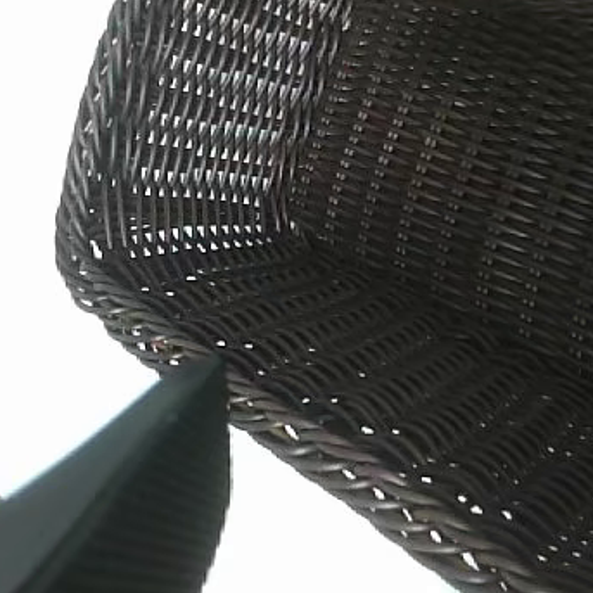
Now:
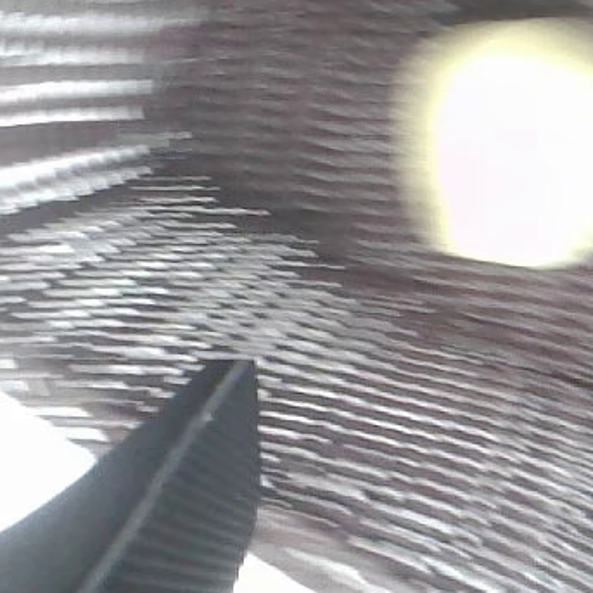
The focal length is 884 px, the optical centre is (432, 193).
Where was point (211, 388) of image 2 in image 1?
on the gripper
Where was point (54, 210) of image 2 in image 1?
[195, 249]
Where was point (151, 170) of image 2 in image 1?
[262, 234]
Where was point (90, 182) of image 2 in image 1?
[220, 236]
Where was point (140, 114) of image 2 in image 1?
[258, 196]
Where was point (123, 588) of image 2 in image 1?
on the gripper
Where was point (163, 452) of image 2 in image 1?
on the gripper
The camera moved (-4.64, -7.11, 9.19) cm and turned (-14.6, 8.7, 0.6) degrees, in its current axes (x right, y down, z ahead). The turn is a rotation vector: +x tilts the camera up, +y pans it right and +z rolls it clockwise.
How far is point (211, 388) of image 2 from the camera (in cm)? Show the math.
In image 1: it moves with the camera, so can't triangulate
Estimated depth ~ 10.7 cm
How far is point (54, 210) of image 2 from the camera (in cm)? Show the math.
In image 1: (195, 249)
Lens distortion: small
With the camera's turn undone = (195, 249) rotated by (14.6, -8.7, -0.6) degrees = (37, 21)
Disparity in y = 21 - 210 = -189 px
Pixels from centre = 21 - 193 = -172 px
Depth = (focal length * move down - pixels from centre * move ahead) / disparity = (884 * (-7.11) - (-172) * 9.19) / (-189) = (-6285.24 - (-1580.68)) / (-189) = -4704.56 / (-189) = 24.9 cm
